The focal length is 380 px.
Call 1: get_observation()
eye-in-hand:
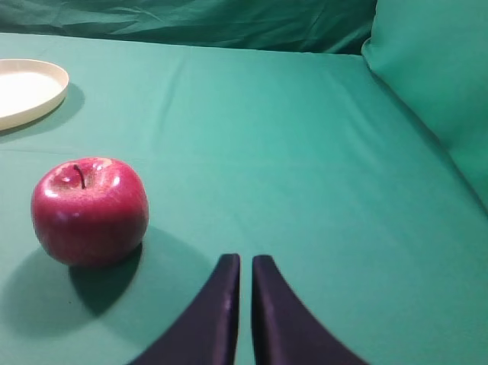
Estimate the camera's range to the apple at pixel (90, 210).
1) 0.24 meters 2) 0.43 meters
1
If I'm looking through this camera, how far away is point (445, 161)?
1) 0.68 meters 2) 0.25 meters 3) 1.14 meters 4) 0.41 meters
4
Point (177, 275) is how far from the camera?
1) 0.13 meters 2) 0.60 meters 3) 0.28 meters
3
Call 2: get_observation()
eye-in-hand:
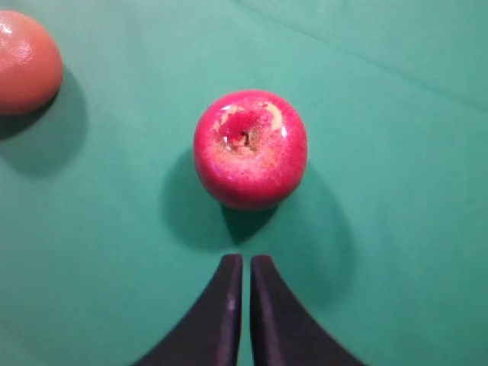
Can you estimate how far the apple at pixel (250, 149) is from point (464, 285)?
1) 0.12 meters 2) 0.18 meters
2
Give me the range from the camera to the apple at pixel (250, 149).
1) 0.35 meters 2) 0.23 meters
2
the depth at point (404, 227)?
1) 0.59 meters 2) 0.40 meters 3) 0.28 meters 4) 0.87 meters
3
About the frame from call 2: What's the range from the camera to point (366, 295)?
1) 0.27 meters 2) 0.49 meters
1
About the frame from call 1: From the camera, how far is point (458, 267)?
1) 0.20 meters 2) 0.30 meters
2
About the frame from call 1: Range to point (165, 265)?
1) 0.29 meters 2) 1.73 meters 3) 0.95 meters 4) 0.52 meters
1
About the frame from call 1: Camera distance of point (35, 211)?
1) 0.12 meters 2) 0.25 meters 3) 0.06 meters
2
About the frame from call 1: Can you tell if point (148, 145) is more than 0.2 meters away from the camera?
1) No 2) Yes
2
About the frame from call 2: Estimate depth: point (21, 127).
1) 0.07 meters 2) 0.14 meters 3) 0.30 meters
3
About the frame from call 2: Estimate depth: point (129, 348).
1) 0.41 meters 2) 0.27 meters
2
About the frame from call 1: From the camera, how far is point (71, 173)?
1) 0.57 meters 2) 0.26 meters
2
